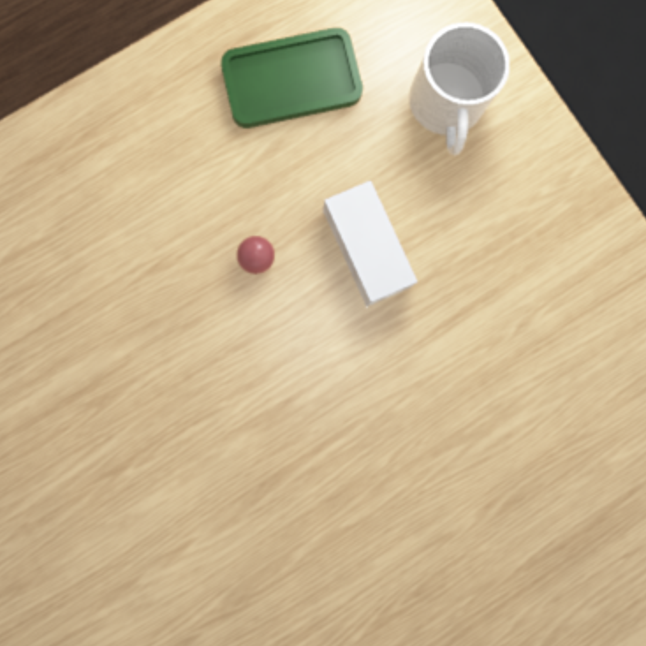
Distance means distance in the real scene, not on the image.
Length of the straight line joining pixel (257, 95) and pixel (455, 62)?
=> about 9 inches
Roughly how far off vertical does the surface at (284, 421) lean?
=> about 90 deg
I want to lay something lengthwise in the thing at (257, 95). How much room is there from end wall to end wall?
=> about 5 inches
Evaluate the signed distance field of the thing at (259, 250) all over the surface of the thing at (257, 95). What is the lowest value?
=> about 5 inches
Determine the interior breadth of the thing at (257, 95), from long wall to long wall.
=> about 3 inches
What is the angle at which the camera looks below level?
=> about 83 deg
